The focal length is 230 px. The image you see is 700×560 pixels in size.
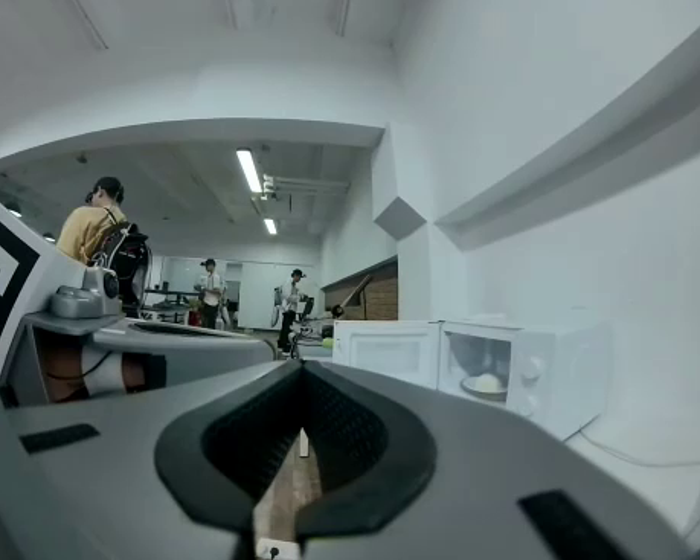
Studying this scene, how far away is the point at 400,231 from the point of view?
4.793 ft

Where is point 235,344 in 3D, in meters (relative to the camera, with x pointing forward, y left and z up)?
(0.115, 0.061, -0.037)

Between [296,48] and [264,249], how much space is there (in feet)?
14.36

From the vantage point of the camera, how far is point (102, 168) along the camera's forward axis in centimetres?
250.0

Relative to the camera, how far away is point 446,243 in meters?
1.20

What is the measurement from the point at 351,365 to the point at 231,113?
5.132 feet

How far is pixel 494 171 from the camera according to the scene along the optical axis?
2.446ft

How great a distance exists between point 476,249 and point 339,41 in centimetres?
196.0

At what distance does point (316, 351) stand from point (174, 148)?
378.0 centimetres

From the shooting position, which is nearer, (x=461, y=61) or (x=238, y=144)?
(x=461, y=61)

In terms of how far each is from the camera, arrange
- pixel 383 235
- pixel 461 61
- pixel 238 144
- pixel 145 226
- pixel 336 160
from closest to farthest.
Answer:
pixel 461 61 < pixel 383 235 < pixel 238 144 < pixel 336 160 < pixel 145 226

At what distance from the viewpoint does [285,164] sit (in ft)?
11.09

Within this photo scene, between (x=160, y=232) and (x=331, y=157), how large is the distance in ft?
15.30

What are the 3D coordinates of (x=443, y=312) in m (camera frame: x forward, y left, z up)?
(1.150, -0.466, -0.164)

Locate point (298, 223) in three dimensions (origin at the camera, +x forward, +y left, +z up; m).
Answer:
(5.434, 1.267, 1.393)

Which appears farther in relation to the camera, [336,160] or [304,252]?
[304,252]

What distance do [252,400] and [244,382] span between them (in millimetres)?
13

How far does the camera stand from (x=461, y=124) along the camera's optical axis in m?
0.88

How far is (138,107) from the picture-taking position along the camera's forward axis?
3.057 feet

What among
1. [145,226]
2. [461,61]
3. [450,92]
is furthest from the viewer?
[145,226]

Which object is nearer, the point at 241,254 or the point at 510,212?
the point at 510,212

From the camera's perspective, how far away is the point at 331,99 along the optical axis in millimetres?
1259

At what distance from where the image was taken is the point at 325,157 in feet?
10.53
